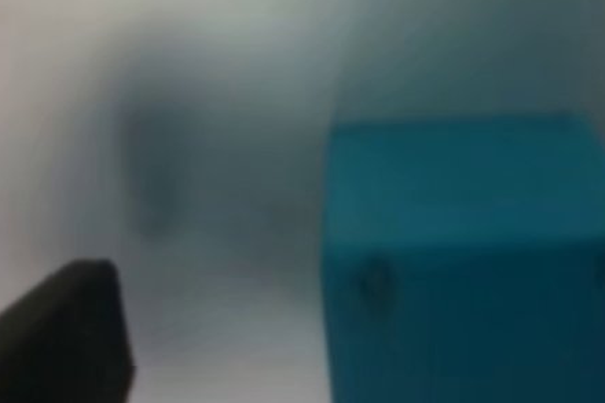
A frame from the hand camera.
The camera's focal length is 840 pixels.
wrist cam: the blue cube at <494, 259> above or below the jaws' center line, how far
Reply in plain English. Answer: A correction of 17 millimeters up.
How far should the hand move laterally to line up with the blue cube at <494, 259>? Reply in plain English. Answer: That's 7 millimeters right.
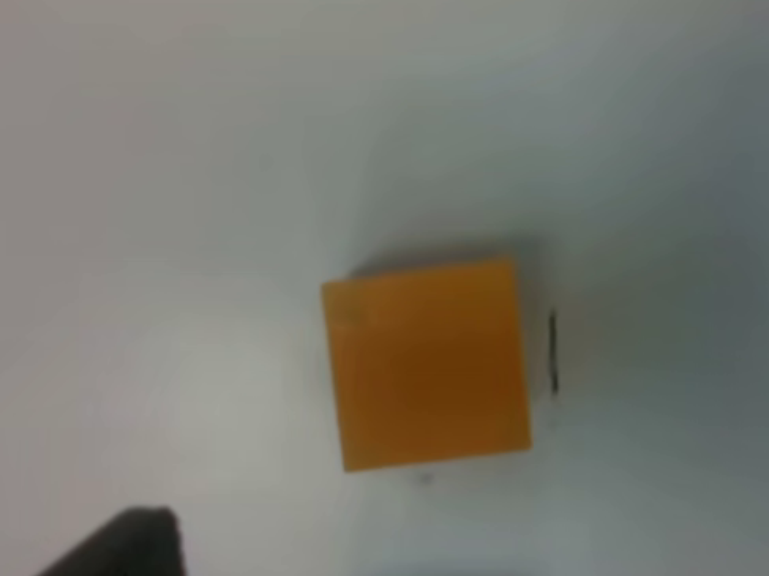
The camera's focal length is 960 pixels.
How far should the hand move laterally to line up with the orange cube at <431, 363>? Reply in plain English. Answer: That's 11 millimeters left.
